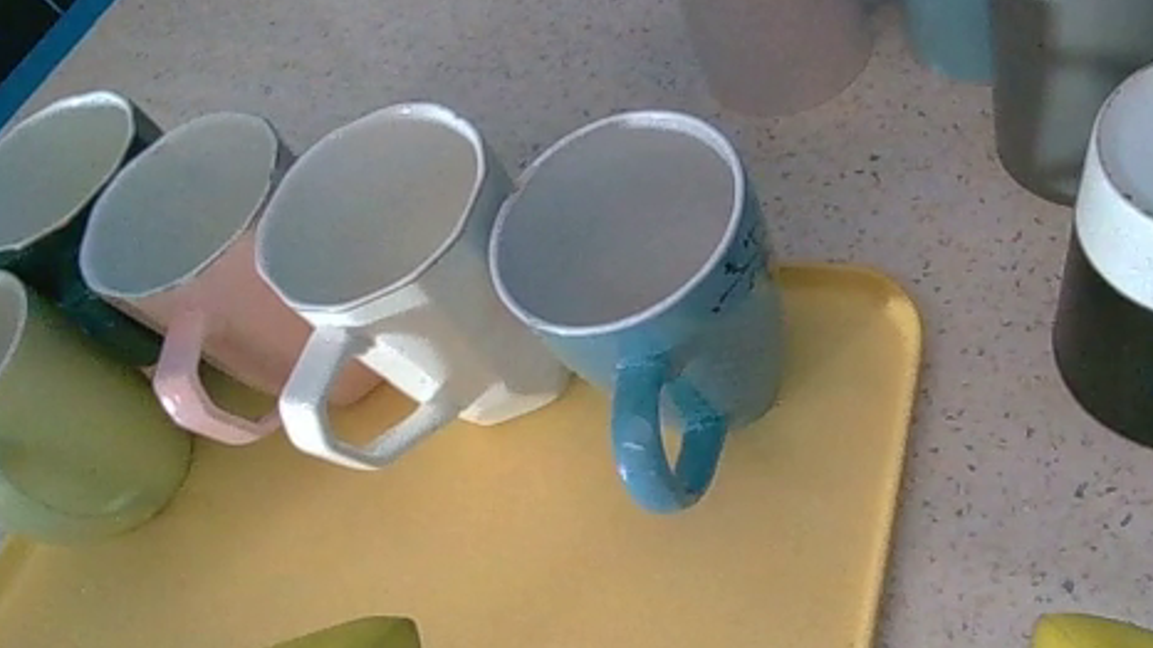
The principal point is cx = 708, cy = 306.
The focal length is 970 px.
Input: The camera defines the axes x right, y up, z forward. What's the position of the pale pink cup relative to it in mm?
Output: (-203, 27, 363)
